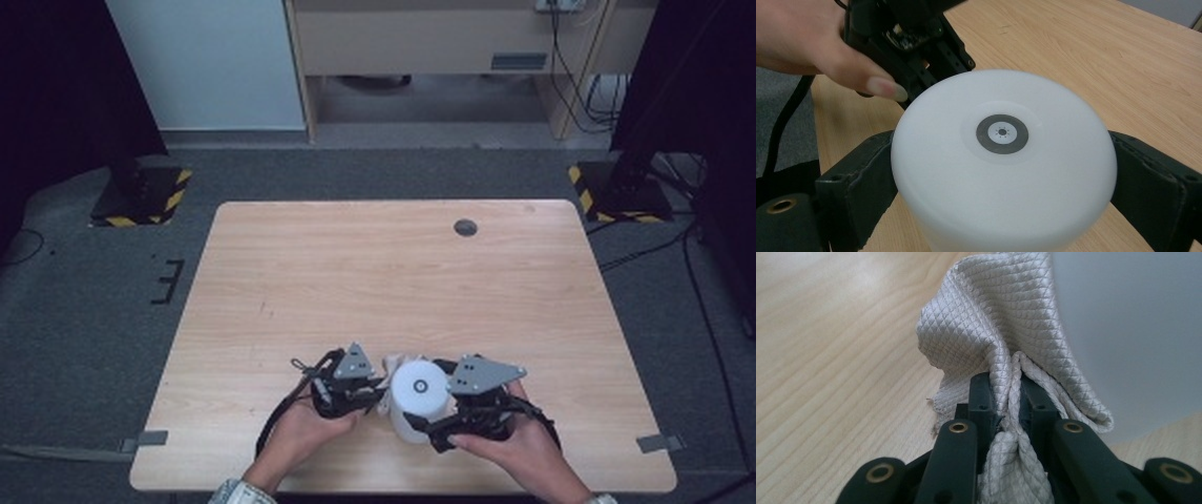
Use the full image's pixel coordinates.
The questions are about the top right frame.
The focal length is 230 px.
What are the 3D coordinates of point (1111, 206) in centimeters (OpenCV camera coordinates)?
(11.1, 6.7, 18.8)

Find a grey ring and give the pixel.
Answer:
[1001,135]

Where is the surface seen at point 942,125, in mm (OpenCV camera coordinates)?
(-12, 0, 79)

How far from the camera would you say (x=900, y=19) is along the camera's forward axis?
135 millimetres

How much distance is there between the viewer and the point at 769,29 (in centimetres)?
14.7

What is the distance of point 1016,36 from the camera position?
15.12 inches

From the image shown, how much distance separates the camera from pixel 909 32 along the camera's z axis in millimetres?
149

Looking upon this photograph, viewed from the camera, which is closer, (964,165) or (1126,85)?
(964,165)

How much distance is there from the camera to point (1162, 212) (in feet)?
0.214

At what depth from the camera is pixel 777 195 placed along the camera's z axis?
247 millimetres

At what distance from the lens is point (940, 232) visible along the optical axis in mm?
63

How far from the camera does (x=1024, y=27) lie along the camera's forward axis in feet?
1.336

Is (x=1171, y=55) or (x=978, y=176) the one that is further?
(x=1171, y=55)

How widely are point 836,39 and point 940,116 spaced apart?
107mm

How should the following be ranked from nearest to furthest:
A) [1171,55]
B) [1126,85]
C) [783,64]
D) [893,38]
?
[893,38]
[783,64]
[1126,85]
[1171,55]

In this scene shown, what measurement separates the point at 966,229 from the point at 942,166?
19 mm

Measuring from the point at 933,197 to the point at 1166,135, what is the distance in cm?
27.5

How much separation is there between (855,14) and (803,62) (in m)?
0.060
